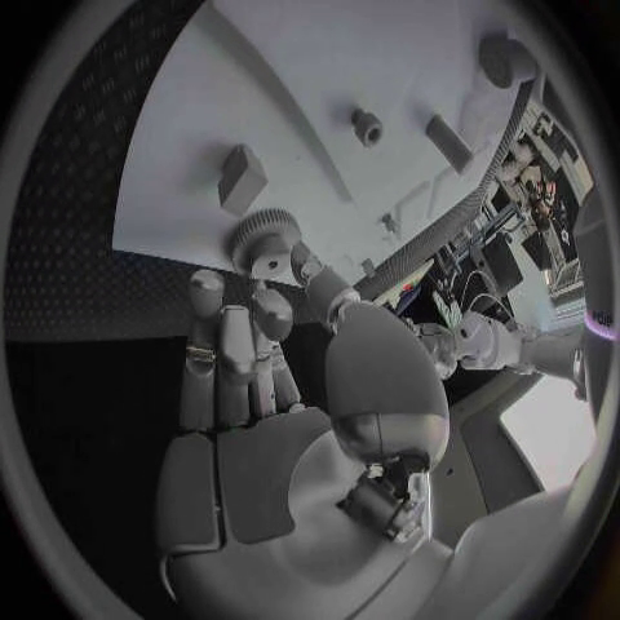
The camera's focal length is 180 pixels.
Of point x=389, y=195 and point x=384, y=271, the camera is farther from point x=384, y=271.
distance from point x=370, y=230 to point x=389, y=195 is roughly 5.1 cm
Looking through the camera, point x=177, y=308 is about 15.0 cm away.
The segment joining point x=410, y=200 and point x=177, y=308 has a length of 27.6 cm.
